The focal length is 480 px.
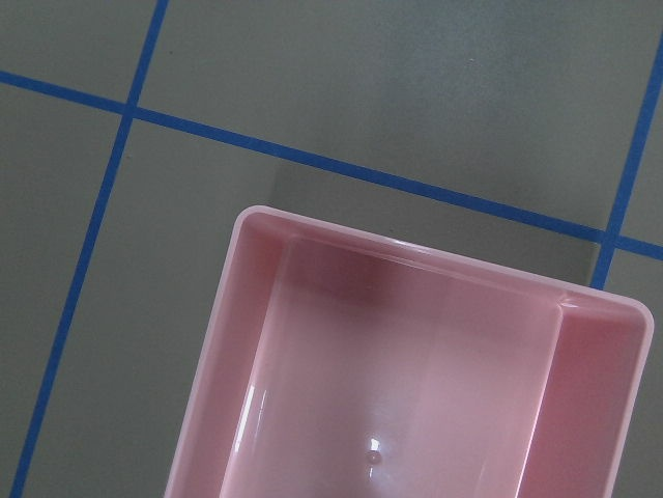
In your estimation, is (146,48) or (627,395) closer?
(627,395)

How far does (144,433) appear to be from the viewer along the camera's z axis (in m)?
0.400

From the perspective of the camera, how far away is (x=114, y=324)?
40.6 cm

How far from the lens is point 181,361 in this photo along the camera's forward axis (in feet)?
1.306

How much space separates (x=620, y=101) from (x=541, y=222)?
111 millimetres

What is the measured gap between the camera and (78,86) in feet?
1.365

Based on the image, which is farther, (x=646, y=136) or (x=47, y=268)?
(x=47, y=268)

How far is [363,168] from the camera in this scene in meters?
0.388

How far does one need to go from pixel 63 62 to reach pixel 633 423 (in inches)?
21.71

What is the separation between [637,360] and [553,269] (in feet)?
0.372

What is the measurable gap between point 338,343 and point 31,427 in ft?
0.908

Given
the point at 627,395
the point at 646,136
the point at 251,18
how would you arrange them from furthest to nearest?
the point at 251,18, the point at 646,136, the point at 627,395

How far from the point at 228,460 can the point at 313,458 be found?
0.069 meters

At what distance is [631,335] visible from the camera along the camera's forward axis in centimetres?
27.7

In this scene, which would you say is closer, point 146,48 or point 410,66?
point 410,66

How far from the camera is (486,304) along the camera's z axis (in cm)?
37.1

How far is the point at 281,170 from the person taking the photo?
395 mm

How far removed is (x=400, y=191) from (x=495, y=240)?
8.4 centimetres

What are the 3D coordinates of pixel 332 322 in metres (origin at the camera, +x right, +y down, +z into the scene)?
(-0.001, 0.060, 0.384)

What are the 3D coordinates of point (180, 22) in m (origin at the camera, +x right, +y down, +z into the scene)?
(-0.130, -0.192, 0.408)

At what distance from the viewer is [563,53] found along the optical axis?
374 mm

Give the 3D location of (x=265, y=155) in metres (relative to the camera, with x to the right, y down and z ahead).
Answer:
(-0.056, -0.076, 0.397)

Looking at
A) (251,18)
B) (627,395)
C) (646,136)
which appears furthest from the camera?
(251,18)
